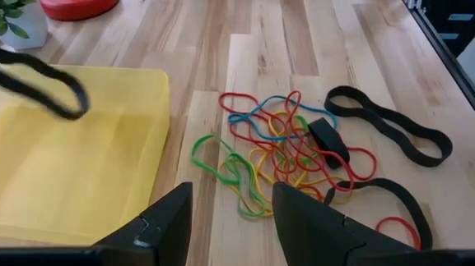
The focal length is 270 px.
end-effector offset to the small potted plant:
29.0 centimetres left, then 10.2 centimetres up, then 31.4 centimetres forward
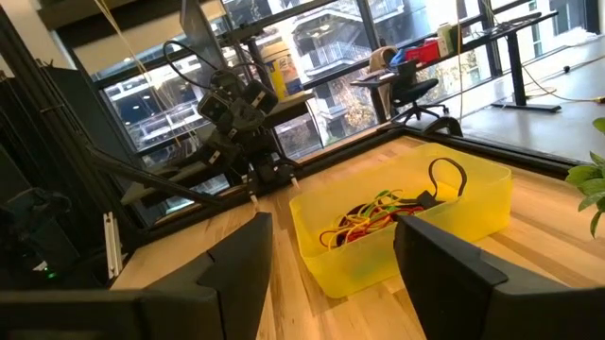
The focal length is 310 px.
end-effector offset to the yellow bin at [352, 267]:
3.6 centimetres right, then 15.7 centimetres down, then 17.6 centimetres forward
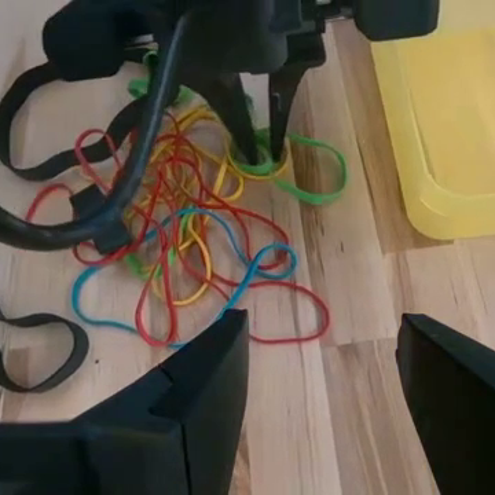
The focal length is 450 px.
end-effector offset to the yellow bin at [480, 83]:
12.3 centimetres right, then 5.6 centimetres up, then 23.0 centimetres forward
